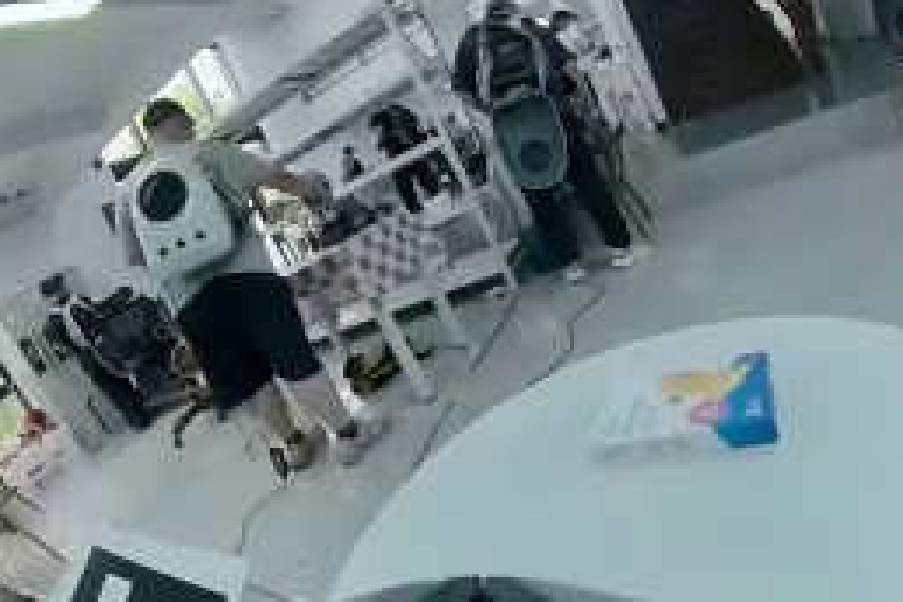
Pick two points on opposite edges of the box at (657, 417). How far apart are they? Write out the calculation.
Real size ≈ 13.0 cm
Edge pixels: (595, 429), (770, 397)
Size in pixels = √((770 - 595)² + (429 - 397)²) = 178 px
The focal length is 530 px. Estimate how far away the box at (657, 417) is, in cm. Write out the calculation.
Depth = focal length · real size / size in pixels = 530 · 13.0 / 178 = 38.7 cm
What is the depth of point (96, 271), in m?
4.633
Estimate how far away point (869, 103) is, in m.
2.552
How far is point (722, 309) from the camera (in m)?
1.883
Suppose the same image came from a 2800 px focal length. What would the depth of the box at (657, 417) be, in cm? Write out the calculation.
Depth = focal length · real size / size in pixels = 2800 · 13.0 / 178 = 204.5 cm
